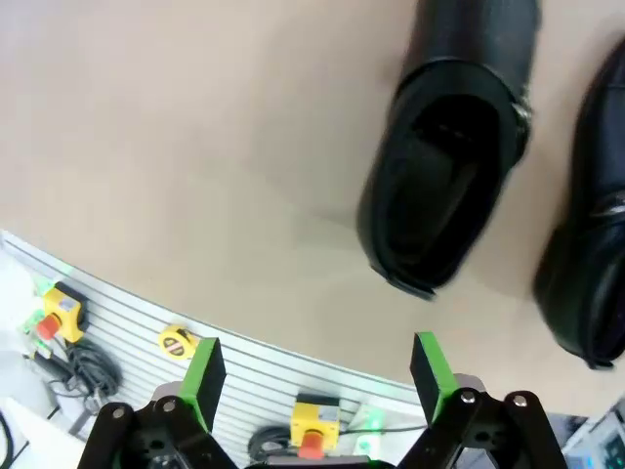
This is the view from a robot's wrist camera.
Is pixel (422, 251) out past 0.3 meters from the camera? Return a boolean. False
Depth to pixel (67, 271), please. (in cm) 53.3 centimeters.
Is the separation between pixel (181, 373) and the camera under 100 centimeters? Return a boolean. True
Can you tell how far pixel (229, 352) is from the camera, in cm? 54.0 centimeters.
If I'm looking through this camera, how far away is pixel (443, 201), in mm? 188 millimeters.
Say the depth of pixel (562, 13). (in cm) 17.6 centimeters.
